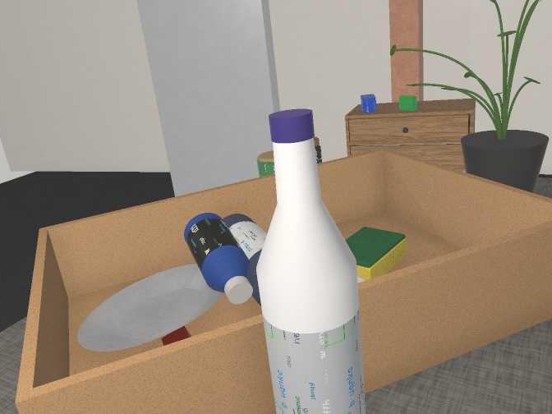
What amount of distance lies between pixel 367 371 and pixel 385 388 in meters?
0.031

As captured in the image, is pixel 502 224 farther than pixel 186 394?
Yes

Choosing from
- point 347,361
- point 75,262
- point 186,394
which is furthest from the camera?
point 75,262

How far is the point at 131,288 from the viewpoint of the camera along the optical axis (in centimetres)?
70.2

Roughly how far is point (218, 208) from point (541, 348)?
48.5cm

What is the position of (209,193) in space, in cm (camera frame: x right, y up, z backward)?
(-10.7, 2.2, -78.2)

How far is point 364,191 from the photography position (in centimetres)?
89.9

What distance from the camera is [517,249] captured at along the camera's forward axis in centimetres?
52.0

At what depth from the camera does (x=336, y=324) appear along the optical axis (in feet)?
1.150

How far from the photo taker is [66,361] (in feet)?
1.848

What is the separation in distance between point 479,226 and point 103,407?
554mm

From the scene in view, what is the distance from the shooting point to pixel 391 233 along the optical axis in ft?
2.442

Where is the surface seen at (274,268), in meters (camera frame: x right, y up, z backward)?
(-0.001, -0.043, -0.345)

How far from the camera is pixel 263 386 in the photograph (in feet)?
1.448

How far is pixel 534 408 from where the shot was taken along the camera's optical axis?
456 mm

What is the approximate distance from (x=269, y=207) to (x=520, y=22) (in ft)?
1.615

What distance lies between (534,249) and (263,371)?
0.319 meters

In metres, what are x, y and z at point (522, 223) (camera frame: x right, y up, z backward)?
(0.315, -0.022, -0.635)

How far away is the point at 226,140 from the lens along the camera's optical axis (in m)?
2.581

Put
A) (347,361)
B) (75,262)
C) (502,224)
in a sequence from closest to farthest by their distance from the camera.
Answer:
(347,361) → (502,224) → (75,262)

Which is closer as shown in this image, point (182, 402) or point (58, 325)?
point (182, 402)

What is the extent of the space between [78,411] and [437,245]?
578 millimetres
